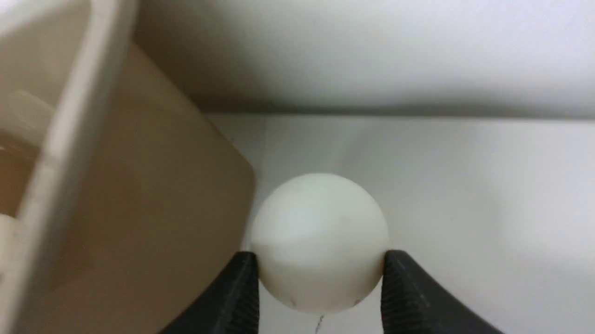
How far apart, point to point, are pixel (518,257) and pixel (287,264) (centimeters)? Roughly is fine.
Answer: 6 centimeters.
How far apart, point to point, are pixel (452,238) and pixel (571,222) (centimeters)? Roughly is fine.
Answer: 3 centimeters.
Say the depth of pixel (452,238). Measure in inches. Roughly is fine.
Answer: 5 inches.
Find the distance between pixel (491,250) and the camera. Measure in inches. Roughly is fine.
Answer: 5 inches.
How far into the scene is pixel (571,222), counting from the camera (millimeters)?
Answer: 112 millimeters.
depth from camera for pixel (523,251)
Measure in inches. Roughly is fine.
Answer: 5 inches.
